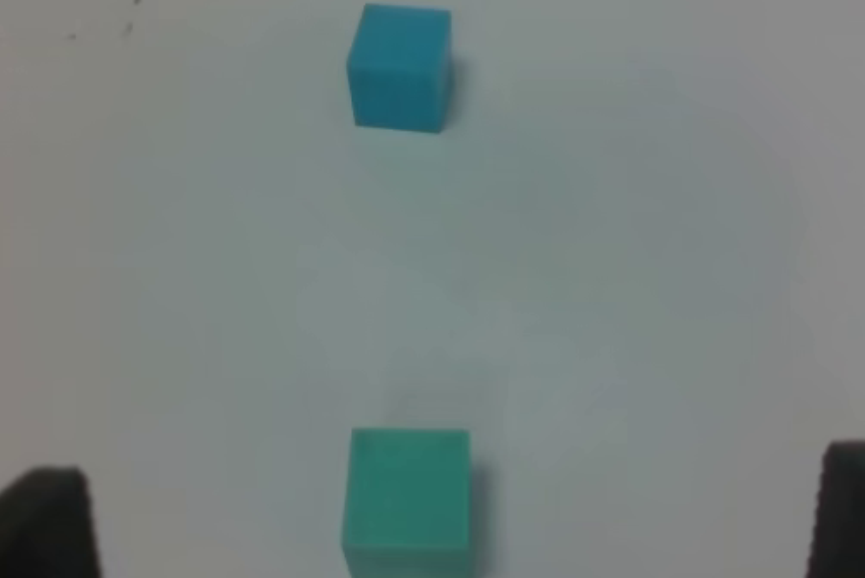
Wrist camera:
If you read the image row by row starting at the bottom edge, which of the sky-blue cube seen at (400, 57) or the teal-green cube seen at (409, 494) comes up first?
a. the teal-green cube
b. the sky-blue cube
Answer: a. the teal-green cube
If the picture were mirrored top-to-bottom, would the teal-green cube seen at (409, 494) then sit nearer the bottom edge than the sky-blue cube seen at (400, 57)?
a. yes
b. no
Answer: b. no
